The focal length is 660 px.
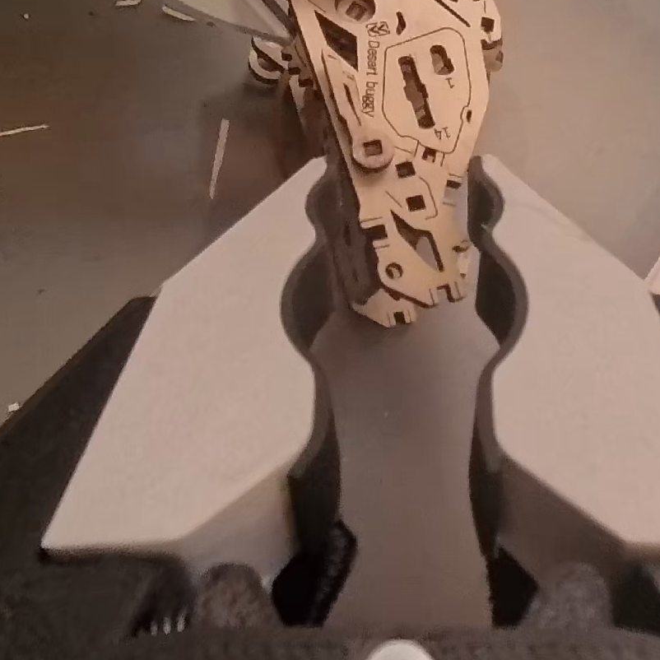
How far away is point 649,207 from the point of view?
0.184m

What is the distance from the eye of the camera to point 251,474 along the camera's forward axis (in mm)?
73

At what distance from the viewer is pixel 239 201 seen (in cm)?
19.3

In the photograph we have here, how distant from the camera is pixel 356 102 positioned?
13.7 centimetres

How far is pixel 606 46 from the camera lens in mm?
200

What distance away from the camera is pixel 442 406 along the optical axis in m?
0.174

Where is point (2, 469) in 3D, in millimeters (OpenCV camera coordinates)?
(-33, 13, 77)

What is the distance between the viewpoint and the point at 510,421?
7.6 centimetres

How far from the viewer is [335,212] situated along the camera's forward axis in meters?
0.123

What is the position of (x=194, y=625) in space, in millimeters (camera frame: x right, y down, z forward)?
(-12, 27, 72)

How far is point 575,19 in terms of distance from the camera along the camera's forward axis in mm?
204

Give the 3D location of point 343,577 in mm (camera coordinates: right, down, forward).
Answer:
(5, 55, 165)
